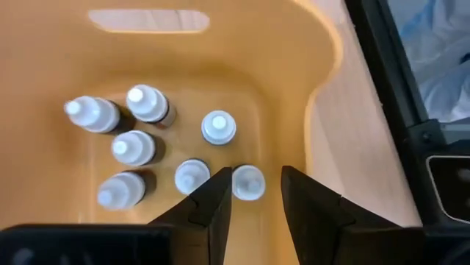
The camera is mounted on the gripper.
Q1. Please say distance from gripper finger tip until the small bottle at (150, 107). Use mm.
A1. 59 millimeters

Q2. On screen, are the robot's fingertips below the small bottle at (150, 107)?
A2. yes

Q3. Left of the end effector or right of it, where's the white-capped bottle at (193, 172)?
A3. left

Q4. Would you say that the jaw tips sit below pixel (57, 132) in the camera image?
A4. yes

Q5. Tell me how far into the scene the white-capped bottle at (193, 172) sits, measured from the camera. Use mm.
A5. 112 millimeters

